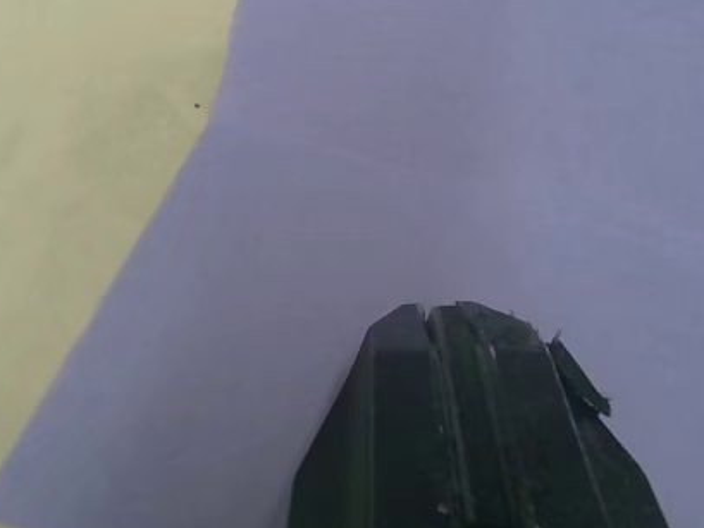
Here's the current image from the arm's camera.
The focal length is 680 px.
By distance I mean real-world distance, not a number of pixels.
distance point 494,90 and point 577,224 around 2.7 cm
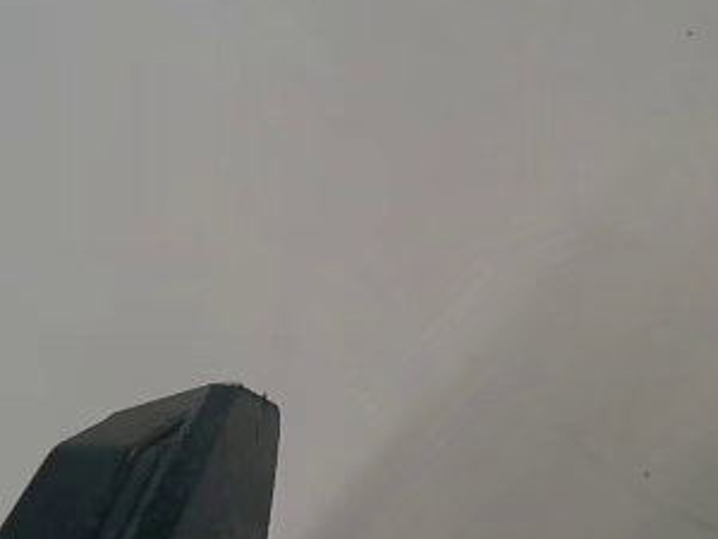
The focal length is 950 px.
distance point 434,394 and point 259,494 around 6.1 cm
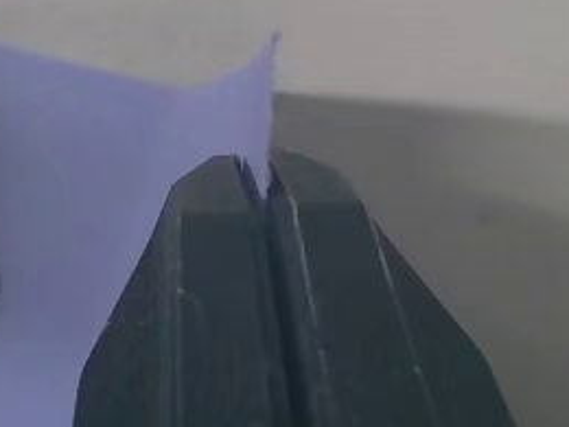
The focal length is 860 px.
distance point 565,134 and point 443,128 around 1.6 cm
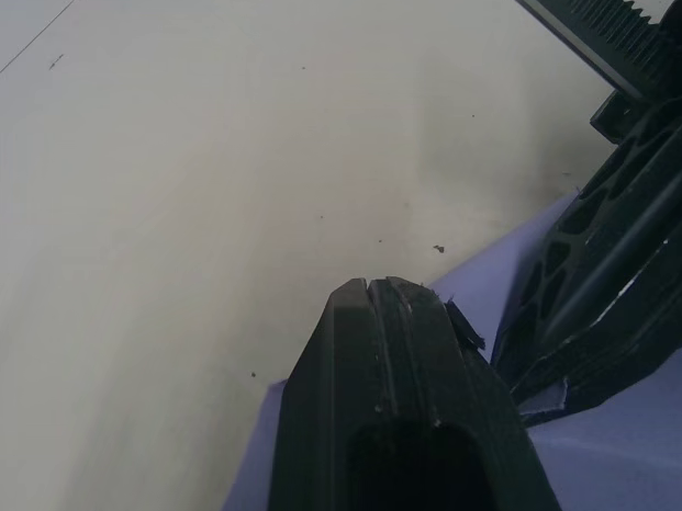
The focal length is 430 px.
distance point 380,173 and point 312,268 around 4.2 cm
